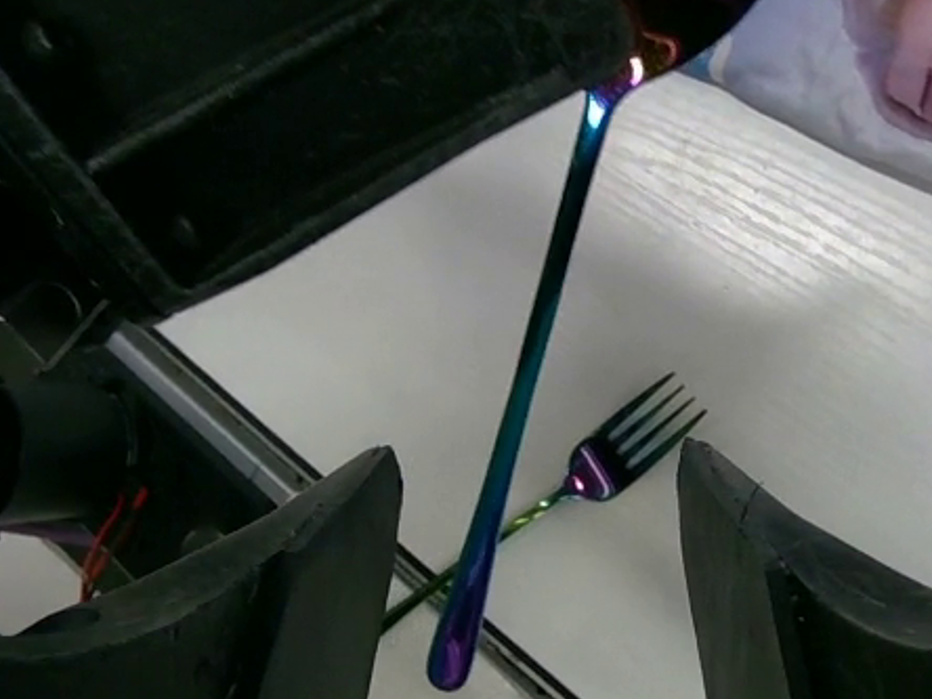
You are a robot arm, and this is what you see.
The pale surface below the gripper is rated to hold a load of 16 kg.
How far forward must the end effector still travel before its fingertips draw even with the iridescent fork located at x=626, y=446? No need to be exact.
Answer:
8 cm
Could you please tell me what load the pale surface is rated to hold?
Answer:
16 kg
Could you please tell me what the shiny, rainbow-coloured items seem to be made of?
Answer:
They seem to be made of metal.
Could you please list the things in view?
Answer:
I can see a fork, another long-handled iridescent utensil, dark gripper parts, thin red wires, a whitish surface and part of a pale item with pink and blue areas.
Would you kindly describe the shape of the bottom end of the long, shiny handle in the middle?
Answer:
Rounded and slightly widened
